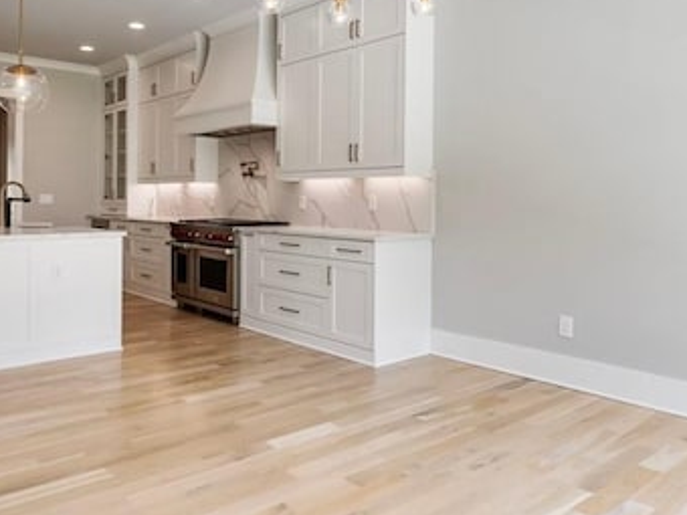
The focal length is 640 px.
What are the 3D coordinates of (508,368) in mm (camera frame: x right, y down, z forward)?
(998, 668, 4131)

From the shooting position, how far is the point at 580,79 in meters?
3.66

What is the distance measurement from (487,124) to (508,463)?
2.17 metres

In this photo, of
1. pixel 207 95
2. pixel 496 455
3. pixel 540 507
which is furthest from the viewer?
pixel 207 95

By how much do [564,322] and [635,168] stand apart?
3.14ft

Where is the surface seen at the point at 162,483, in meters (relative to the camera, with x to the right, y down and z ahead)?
(-0.70, 0.85, 2.46)

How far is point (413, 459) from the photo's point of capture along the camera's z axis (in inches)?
109

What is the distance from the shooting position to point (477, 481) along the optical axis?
103 inches

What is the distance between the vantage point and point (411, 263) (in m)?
4.39

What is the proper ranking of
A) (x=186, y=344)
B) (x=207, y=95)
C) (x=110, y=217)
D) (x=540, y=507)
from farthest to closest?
(x=110, y=217) → (x=207, y=95) → (x=186, y=344) → (x=540, y=507)

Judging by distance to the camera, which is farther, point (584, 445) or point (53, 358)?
point (53, 358)

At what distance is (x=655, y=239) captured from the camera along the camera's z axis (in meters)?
3.47

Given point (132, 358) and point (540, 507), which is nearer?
point (540, 507)

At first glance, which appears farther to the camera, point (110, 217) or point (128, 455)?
point (110, 217)

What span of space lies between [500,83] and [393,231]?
52.3 inches

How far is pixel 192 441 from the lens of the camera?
2.88 metres

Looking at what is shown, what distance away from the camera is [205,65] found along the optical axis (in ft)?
20.0

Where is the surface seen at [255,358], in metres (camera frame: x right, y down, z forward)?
(-0.61, 0.67, 4.33)

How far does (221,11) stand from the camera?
5.49 m

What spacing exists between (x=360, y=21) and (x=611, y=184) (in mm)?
2054

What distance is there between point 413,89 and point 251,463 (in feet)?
8.80

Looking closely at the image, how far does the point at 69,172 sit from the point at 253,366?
16.0 ft

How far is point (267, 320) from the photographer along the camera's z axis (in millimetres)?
5072
